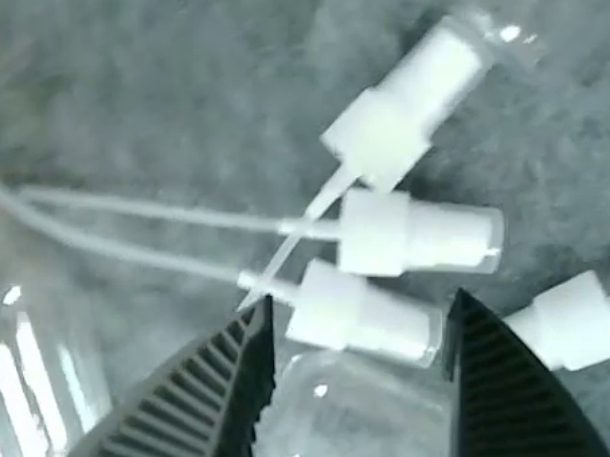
Q1. Is the point at (324,137) at less than 2.7 inches from the camera? (Y/N)
A1. N

Q2. Compute the depth of the point at (560,191) in camera coordinates. Answer in inches.
A2. 6.3 inches

Q3. Depth-wise, which is further back, the point at (536,456) or the point at (509,320)?
A3. The point at (509,320)

Q4. how about the point at (524,397), is it farther than 2 inches from the camera
(Y/N)
A4. Y

Q5. the point at (382,93) further than 10 inches from cam
(Y/N)
A5. N

